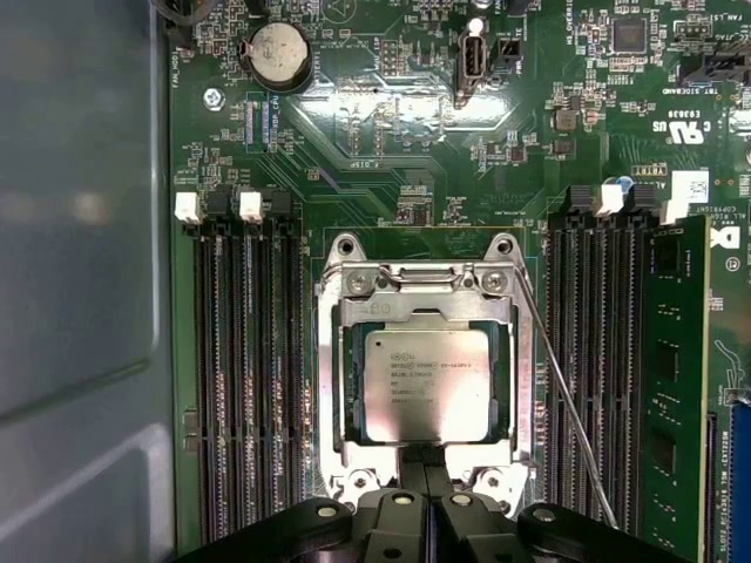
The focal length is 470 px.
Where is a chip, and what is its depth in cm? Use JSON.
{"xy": [629, 32], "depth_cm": 16.1}
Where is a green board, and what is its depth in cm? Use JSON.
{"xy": [379, 158], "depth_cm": 16.3}
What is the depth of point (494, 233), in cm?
16.3
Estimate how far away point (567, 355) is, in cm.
16.2
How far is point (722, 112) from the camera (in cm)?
16.2
